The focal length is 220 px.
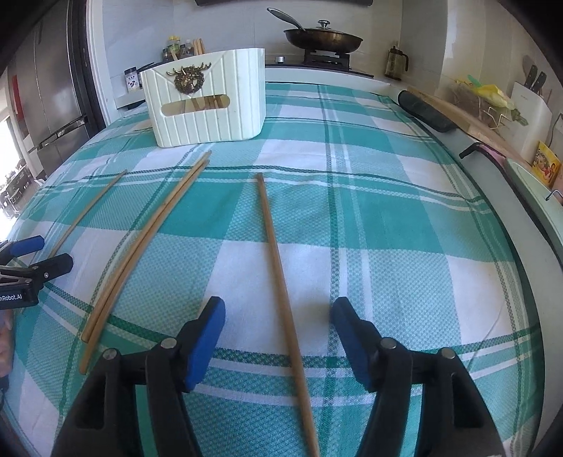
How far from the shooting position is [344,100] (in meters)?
0.417

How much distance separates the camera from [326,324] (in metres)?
0.114

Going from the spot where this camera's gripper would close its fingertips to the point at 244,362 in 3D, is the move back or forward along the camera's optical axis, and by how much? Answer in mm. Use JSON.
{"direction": "back", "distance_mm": 29}

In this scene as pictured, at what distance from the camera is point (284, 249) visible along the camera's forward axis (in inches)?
5.78

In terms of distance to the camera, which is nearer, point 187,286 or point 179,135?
point 187,286

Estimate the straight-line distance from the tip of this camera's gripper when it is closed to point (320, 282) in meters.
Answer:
0.028

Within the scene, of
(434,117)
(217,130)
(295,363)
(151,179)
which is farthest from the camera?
(434,117)

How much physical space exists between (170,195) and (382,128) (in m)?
0.343

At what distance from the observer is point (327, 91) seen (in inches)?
18.54

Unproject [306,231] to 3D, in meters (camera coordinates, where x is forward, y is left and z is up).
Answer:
(0.157, -0.021, 0.009)

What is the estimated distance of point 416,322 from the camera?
0.110m

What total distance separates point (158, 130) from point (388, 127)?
1.231 feet

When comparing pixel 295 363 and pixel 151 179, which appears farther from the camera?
pixel 151 179

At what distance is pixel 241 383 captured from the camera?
9.3 centimetres

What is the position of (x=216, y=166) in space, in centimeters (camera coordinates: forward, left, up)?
(21.7, 6.6, 8.3)

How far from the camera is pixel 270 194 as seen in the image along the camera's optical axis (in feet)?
0.603

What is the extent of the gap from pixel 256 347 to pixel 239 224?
91 millimetres

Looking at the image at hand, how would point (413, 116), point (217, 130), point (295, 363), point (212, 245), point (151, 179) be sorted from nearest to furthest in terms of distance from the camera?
point (295, 363)
point (212, 245)
point (151, 179)
point (217, 130)
point (413, 116)

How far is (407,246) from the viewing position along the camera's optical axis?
147 mm

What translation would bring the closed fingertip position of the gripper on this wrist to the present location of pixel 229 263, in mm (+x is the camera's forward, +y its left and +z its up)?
(10, 33, 23)

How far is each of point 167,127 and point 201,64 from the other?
10.0 centimetres

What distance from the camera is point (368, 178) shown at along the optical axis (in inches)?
7.93

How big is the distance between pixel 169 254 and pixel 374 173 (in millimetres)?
212

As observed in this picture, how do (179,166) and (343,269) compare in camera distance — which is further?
(179,166)

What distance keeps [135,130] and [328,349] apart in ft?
1.628

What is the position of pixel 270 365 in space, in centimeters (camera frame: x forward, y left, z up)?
(10.0, 0.4, -6.4)

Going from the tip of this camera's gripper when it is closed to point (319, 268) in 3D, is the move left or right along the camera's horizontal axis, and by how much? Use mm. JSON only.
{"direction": "right", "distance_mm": 26}
